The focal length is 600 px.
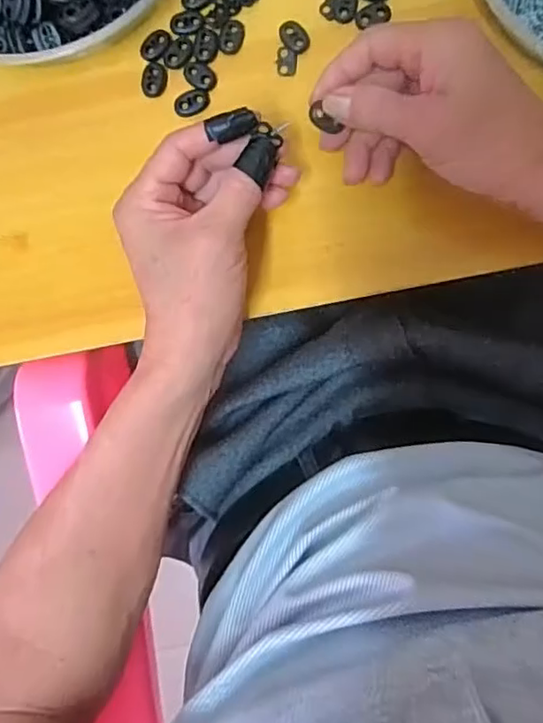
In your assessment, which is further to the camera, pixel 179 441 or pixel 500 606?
pixel 179 441

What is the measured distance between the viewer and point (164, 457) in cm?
33.4

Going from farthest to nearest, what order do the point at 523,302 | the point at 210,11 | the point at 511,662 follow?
1. the point at 523,302
2. the point at 210,11
3. the point at 511,662

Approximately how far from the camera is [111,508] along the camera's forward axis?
1.095ft

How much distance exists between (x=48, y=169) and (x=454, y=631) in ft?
1.096

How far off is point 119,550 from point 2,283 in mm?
180

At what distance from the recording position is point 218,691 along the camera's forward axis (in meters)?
0.303

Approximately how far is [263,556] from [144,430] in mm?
100

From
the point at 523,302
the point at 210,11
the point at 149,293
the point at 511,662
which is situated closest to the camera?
the point at 511,662

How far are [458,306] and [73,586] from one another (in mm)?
296

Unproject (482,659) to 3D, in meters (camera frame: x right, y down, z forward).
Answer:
(0.085, 0.118, 0.265)

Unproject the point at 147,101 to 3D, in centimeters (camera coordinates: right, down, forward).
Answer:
(-8.0, -16.7, 35.9)

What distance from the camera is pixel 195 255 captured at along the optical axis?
0.960 feet

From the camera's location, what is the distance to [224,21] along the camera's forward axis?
0.352m

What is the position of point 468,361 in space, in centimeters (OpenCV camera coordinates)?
(11.9, -0.2, 37.3)

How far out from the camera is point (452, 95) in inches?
10.94

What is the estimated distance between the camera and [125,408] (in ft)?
1.043

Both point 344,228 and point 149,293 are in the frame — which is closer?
point 149,293

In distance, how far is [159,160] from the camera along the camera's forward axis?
11.57 inches

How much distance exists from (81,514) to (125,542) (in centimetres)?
2.9

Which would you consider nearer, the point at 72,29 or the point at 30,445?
the point at 72,29

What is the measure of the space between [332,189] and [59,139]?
0.176m

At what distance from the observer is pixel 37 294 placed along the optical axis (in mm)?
383
